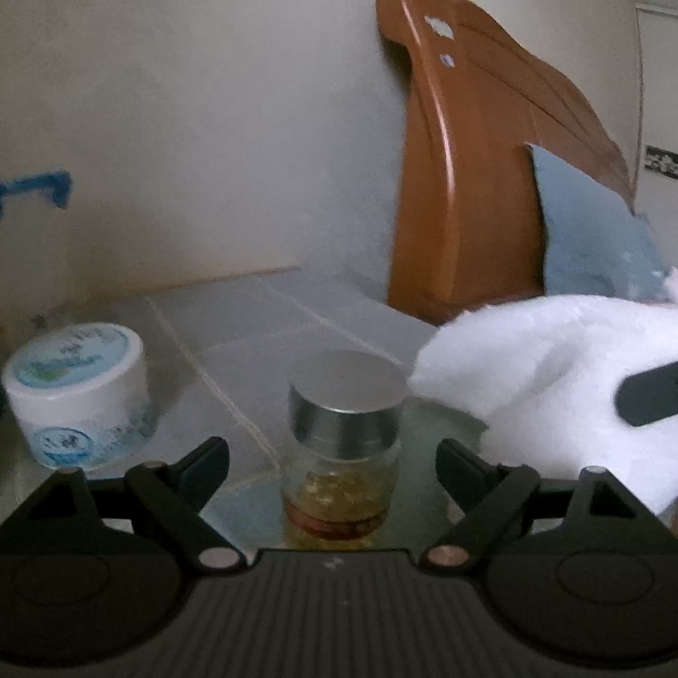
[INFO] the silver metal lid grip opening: 35 mm
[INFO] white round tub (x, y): (76, 391)
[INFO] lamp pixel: Not in this picture
